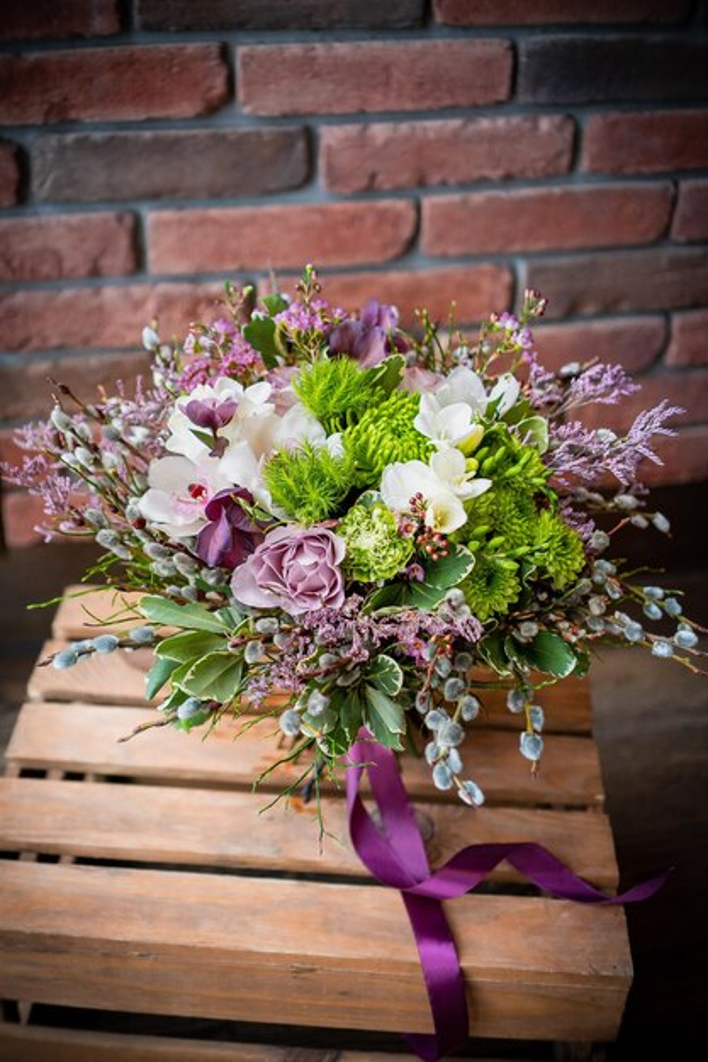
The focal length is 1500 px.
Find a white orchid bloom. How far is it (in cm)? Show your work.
Pixel: (216, 397)
Edges: (165, 443), (270, 389)
Size in the image = sqrt((270 - 165)^2 + (443 - 389)^2) = 118 px
True size ≈ 6.2 cm
Depth = focal length * true size / size in the image = 1500 * 6.2 / 118 = 78.8 cm
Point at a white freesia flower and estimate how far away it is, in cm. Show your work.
Pixel: (433, 489)
Edges: (381, 482), (488, 489)
Size in the image = sqrt((488 - 381)^2 + (489 - 482)^2) = 107 px
True size ≈ 5.3 cm
Depth = focal length * true size / size in the image = 1500 * 5.3 / 107 = 74.3 cm
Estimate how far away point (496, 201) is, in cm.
113.7
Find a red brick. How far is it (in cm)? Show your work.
Pixel: (372, 75)
Edges: (240, 82), (508, 72)
Size in the image = sqrt((508 - 240)^2 + (82 - 72)^2) = 268 px
True size ≈ 19.1 cm
Depth = focal length * true size / size in the image = 1500 * 19.1 / 268 = 106.9 cm
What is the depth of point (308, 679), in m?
0.79
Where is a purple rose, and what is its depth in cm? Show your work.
Pixel: (292, 572)
Edges: (231, 586), (343, 557)
Size in the image = sqrt((343 - 231)^2 + (586 - 557)^2) = 116 px
True size ≈ 5.7 cm
Depth = focal length * true size / size in the image = 1500 * 5.7 / 116 = 73.7 cm
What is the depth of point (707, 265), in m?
1.20
